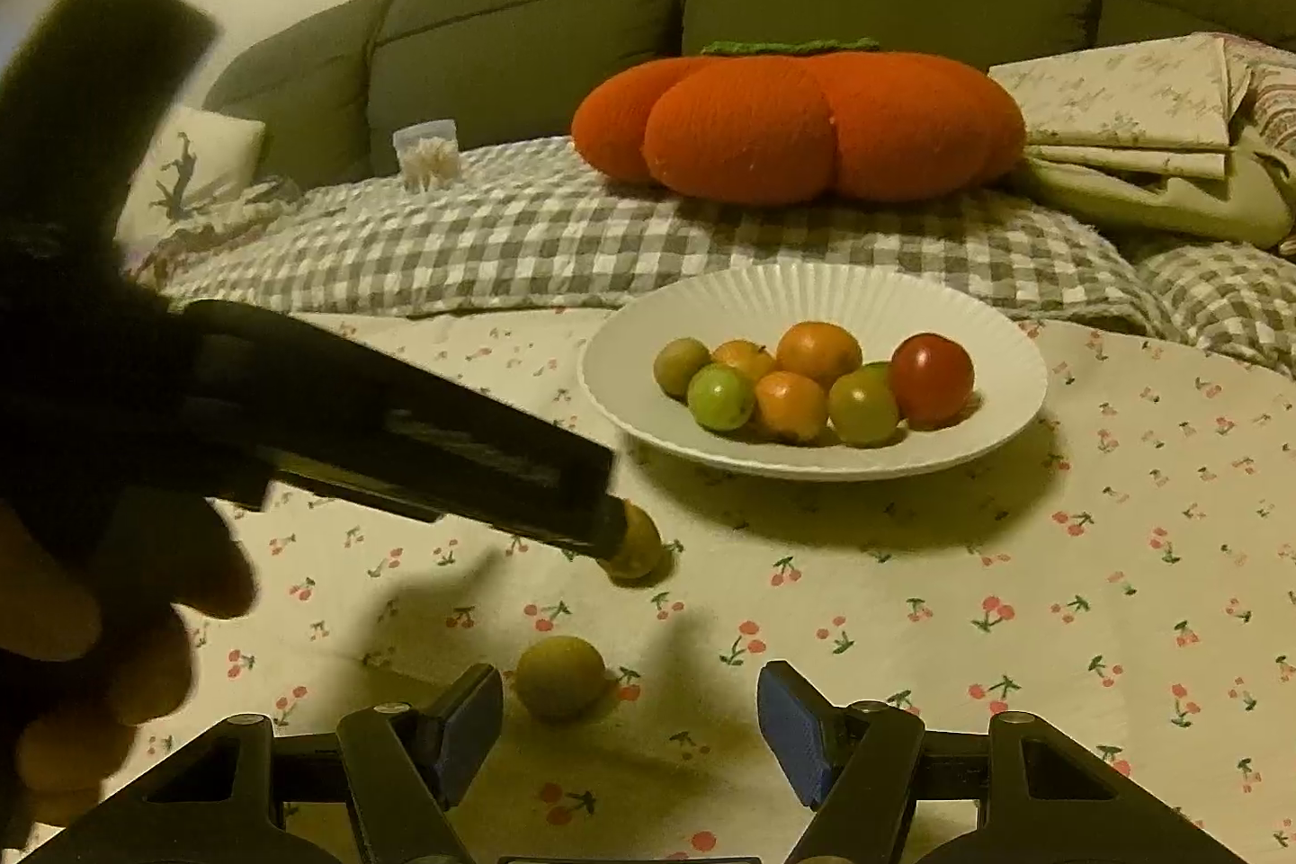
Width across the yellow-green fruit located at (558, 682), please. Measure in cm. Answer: About 2.8 centimetres, judging by the image.
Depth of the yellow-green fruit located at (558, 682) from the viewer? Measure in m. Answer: Estimated at 0.193 metres.
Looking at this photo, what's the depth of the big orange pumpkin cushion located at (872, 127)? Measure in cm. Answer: 35.0 centimetres or so.
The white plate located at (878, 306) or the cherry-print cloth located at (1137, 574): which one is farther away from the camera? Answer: The farther one is the white plate.
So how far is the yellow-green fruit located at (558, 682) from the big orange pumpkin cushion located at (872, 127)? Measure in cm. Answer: 37.4 centimetres or so.
